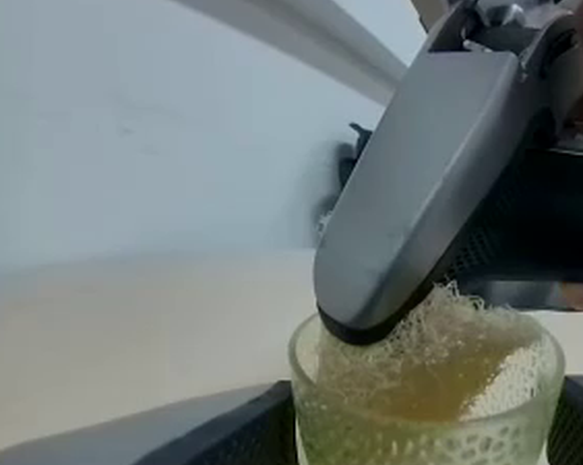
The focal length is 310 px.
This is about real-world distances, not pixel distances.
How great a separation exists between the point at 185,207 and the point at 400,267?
0.725 meters

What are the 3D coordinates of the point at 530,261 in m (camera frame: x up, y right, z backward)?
(-0.010, 0.075, -0.080)

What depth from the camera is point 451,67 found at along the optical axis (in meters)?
0.071

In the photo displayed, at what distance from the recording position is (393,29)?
1.062 metres

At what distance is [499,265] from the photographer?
84 mm

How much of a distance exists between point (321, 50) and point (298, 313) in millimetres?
936

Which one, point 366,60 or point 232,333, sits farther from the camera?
point 366,60

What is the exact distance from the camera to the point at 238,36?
76.6 cm

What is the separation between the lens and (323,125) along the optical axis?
1049 millimetres

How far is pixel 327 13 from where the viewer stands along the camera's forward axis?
2.824 ft

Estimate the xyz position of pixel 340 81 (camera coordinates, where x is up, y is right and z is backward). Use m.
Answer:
(0.542, 0.144, -1.069)

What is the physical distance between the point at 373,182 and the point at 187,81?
0.744 m

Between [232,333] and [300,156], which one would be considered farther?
[300,156]

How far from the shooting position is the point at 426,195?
0.064 m

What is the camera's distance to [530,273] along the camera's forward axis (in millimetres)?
80

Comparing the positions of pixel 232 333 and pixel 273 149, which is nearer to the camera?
pixel 232 333

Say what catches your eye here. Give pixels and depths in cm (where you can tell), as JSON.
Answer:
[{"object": "yellowish mesh scrubber", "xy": [439, 348]}, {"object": "translucent pale-green cup", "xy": [420, 459], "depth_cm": 4.0}]

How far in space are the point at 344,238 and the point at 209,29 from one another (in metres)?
0.815
